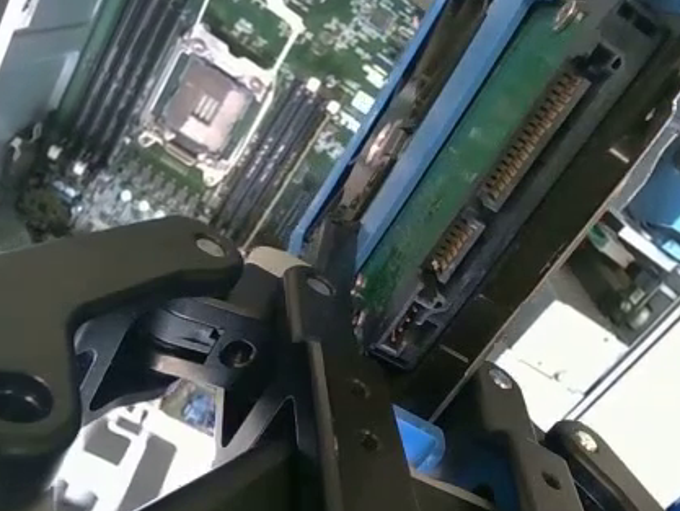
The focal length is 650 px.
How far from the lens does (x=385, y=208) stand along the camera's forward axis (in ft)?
0.486

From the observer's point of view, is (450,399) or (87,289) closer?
(87,289)

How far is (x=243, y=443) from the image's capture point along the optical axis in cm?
10.2

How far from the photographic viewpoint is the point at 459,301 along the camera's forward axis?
0.399 ft

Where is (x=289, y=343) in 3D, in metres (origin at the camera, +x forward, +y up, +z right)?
(0.101, -0.014, -0.008)

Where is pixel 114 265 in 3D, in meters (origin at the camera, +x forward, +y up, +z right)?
(0.094, -0.001, -0.032)

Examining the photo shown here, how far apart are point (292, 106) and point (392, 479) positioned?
439mm

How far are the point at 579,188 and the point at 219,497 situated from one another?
0.078 m

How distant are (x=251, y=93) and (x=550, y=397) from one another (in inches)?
11.92

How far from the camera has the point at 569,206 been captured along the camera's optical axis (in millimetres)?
112

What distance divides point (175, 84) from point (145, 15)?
0.161 ft

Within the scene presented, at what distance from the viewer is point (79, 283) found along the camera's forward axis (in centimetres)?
8.7

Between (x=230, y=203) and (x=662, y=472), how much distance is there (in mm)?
535

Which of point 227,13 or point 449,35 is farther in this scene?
point 227,13

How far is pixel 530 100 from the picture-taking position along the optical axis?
114mm

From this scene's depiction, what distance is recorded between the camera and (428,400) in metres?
0.126

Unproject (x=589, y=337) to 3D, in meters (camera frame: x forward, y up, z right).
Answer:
(0.397, -0.051, 0.156)

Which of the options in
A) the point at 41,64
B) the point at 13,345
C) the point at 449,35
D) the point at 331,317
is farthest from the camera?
the point at 41,64

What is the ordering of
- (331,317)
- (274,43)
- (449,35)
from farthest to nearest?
(274,43) → (449,35) → (331,317)

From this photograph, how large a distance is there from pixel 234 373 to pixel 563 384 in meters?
0.349

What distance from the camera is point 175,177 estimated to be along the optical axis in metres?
0.517

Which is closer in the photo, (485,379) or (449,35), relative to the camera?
(485,379)

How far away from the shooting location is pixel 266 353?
110 mm
